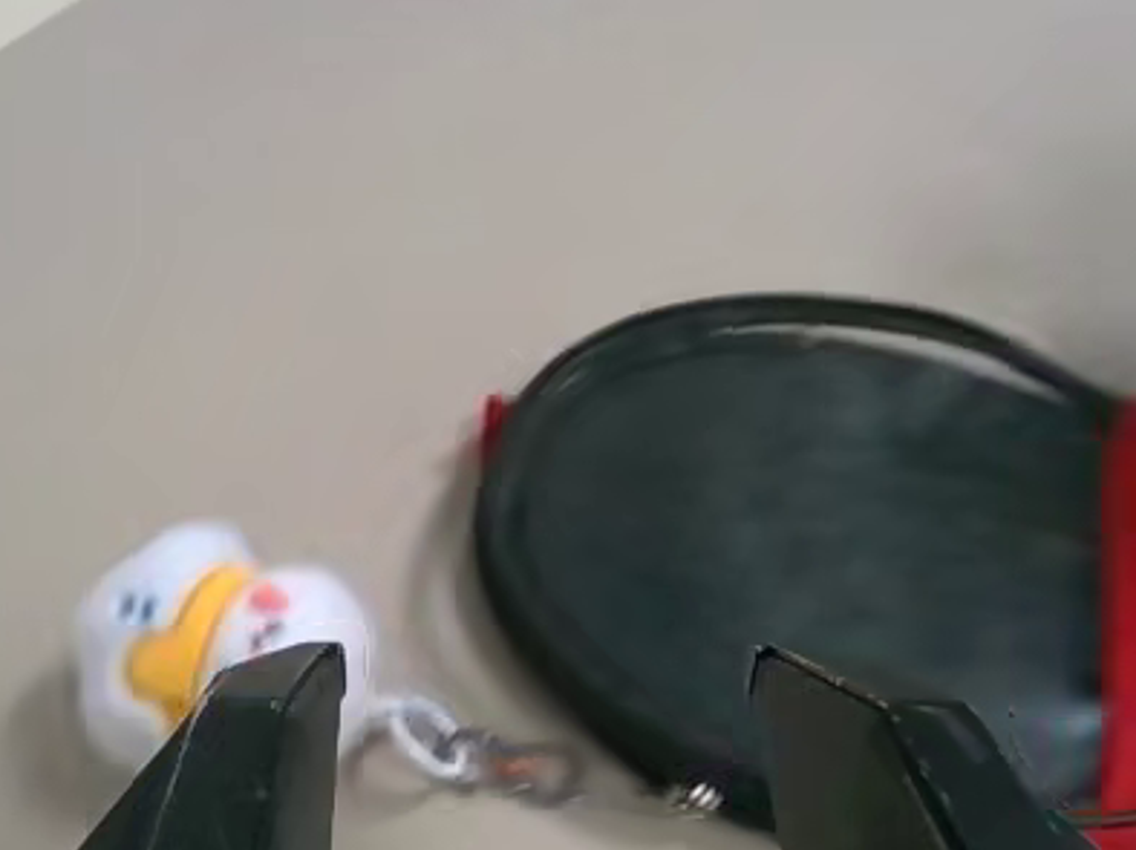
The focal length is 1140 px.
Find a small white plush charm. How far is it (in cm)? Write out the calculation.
Pixel: (188, 606)
Endpoints: (78, 652), (368, 628)
Span in pixels = √((368 - 78)² + (652 - 628)²) = 291 px
Physical span ≈ 5.5 cm
Distance = focal length · physical span / span in pixels = 1140 · 5.5 / 291 = 21.5 cm
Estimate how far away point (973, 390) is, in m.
0.304
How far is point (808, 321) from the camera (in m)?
0.322
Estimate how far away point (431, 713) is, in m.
0.233
